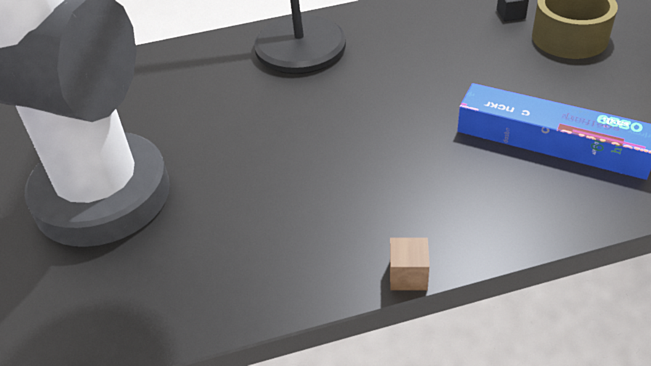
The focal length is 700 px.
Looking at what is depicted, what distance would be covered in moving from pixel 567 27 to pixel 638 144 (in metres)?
0.203

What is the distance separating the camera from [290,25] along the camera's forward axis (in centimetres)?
90.3

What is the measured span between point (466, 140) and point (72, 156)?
0.401 metres

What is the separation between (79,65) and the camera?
0.554m

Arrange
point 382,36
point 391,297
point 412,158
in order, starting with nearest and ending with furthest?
point 391,297 → point 412,158 → point 382,36

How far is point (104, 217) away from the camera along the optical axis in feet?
2.142

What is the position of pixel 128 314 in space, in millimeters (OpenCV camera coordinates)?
(-174, 116, 614)

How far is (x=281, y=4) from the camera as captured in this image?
7.182ft

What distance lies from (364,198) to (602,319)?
2.669 feet

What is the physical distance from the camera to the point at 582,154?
2.322 feet

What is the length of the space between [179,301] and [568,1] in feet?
2.008

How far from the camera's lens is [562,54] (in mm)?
846

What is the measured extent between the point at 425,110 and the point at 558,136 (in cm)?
15.4

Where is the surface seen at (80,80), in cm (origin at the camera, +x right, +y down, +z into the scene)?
(-19.7, -8.2, 55.8)

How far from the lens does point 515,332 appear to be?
4.262ft

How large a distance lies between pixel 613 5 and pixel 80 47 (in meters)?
0.620

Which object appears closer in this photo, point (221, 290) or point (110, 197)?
point (221, 290)

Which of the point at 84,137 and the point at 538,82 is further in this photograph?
the point at 538,82

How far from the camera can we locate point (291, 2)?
85.2 cm

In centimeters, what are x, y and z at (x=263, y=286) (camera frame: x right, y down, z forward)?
(-5.6, 9.3, 62.8)

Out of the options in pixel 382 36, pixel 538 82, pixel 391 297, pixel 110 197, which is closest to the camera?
pixel 391 297

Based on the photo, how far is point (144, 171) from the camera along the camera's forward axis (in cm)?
69.5
